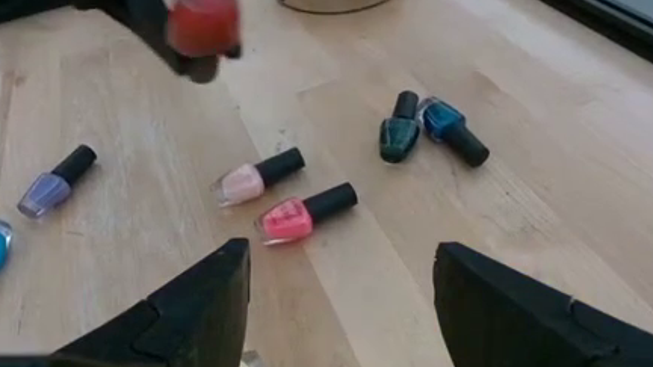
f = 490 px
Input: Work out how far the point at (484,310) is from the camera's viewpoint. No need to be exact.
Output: roughly 8 cm
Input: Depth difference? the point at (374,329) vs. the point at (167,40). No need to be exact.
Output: roughly 9 cm
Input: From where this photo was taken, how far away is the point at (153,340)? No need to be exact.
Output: roughly 6 cm
